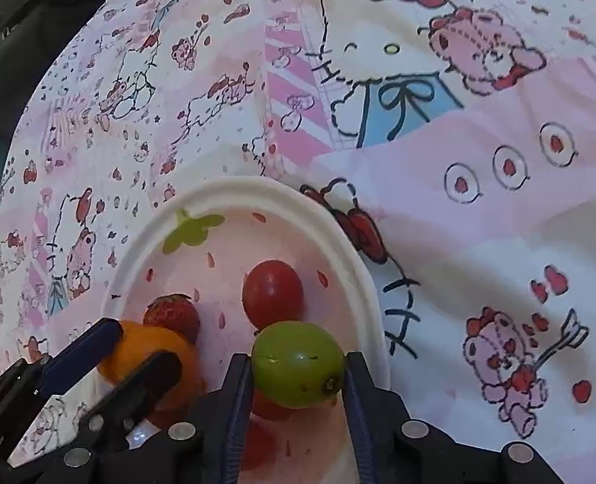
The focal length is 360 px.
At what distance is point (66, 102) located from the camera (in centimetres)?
39.3

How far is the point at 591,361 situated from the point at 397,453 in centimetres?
8.6

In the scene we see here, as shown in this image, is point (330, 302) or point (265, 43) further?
point (265, 43)

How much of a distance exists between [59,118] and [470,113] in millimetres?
477

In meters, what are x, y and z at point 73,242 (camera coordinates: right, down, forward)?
(-0.210, -0.004, 0.288)

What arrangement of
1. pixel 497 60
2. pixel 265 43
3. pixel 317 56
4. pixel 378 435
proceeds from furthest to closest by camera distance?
pixel 265 43, pixel 317 56, pixel 497 60, pixel 378 435

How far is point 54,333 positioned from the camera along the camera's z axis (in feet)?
0.893

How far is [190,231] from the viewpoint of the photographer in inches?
8.35

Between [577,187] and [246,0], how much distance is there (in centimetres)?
29.3

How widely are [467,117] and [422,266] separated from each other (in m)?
0.067

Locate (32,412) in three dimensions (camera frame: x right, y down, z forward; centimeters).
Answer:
(-13.4, 8.2, 12.6)

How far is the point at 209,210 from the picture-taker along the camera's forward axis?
203 mm

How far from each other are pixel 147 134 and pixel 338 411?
25.8cm

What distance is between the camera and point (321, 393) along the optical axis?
11.2cm

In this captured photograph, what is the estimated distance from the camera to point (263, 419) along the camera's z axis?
158mm

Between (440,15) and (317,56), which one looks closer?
(440,15)

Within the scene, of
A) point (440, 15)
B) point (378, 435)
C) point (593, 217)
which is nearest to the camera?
point (378, 435)

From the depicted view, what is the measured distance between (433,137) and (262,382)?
119 millimetres

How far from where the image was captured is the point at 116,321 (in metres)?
0.171

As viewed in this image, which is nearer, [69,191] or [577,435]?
[577,435]

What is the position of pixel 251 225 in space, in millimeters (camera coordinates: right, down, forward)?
(-25, -9, 192)

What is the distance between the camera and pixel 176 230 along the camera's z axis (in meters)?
0.214

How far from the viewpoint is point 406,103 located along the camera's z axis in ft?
0.497
